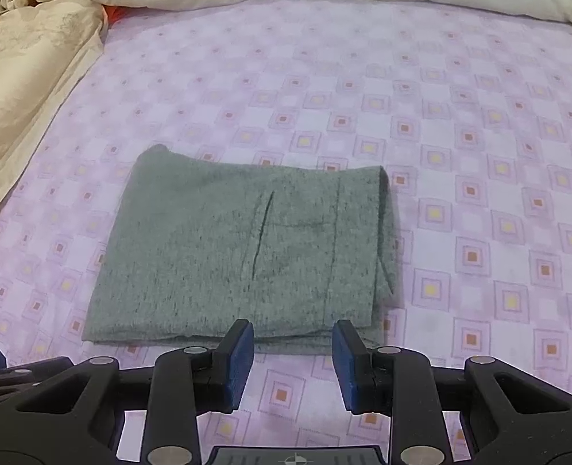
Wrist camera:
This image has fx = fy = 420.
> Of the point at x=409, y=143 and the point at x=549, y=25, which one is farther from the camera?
point at x=549, y=25
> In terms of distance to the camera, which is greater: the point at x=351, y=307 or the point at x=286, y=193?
point at x=286, y=193
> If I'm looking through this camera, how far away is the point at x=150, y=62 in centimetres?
69.3
